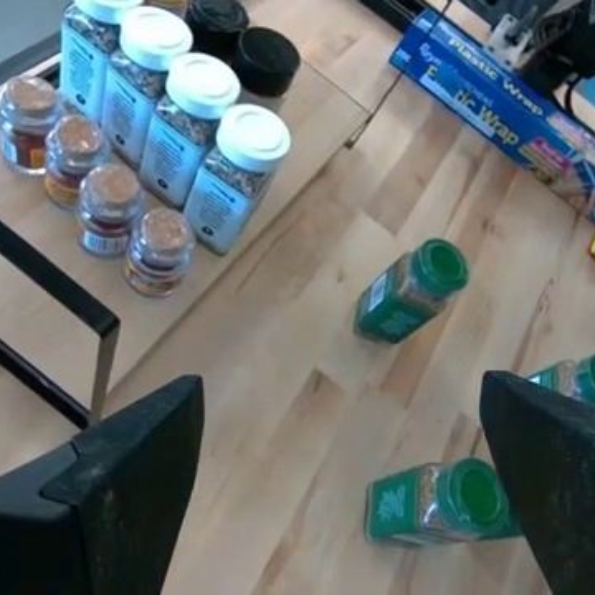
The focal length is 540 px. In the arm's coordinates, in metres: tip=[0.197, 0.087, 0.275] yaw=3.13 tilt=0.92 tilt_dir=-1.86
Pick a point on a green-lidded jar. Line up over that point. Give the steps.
Green-lidded jar: at (404, 299)
Spot straight below the gripper: (153, 543)
Error right in the picture: about 0.161 m
Error up in the picture: about 0.173 m
Picture right, in the arm's axes = (cos(yaw), sin(yaw)) = (cos(3.13), sin(3.13)) = (-1.000, 0.012)
Picture up, in the arm's axes = (-sin(yaw), cos(yaw)) = (-0.012, -1.000)
Move = error right * picture right + error up * picture up = 0.161 * (-1.000, 0.012) + 0.173 * (-0.012, -1.000) = (-0.163, -0.171) m
New position = tip + move = (0.197, 0.087) + (-0.163, -0.171) = (0.034, -0.084) m
Distance to move = sqrt((-0.163)^2 + (-0.171)^2) = 0.236 m
Lined up before moving (within 0.02 m)? 0.236 >= 0.02, so no
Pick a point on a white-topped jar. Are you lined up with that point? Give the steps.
White-topped jar: at (194, 104)
Spot straight below the gripper: (153, 543)
Error right in the picture: about -0.025 m (measured in the arm's xy plane; from this camera angle, the point appears right of the landing spot)
Error up in the picture: about 0.229 m
Picture right, in the arm's axes = (cos(yaw), sin(yaw)) = (cos(3.13), sin(3.13)) = (-1.000, 0.012)
Picture up, in the arm's axes = (-sin(yaw), cos(yaw)) = (-0.012, -1.000)
Move = error right * picture right + error up * picture up = -0.025 * (-1.000, 0.012) + 0.229 * (-0.012, -1.000) = (0.022, -0.229) m
New position = tip + move = (0.197, 0.087) + (0.022, -0.229) = (0.219, -0.142) m
Distance to move = sqrt(0.022^2 + (-0.229)^2) = 0.230 m
Lined up (within 0.02 m)? 0.230 >= 0.02, so no
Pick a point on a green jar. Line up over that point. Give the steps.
Green jar: at (437, 503)
Spot straight below the gripper: (153, 543)
Error right in the picture: about 0.157 m
Error up in the picture: about 0.019 m
Picture right, in the arm's axes = (cos(yaw), sin(yaw)) = (cos(3.13), sin(3.13)) = (-1.000, 0.012)
Picture up, in the arm's axes = (-sin(yaw), cos(yaw)) = (-0.012, -1.000)
Move = error right * picture right + error up * picture up = 0.157 * (-1.000, 0.012) + 0.019 * (-0.012, -1.000) = (-0.157, -0.017) m
New position = tip + move = (0.197, 0.087) + (-0.157, -0.017) = (0.040, 0.070) m
Distance to move = sqrt((-0.157)^2 + (-0.017)^2) = 0.158 m
Lined up before moving (within 0.02 m)? 0.158 >= 0.02, so no
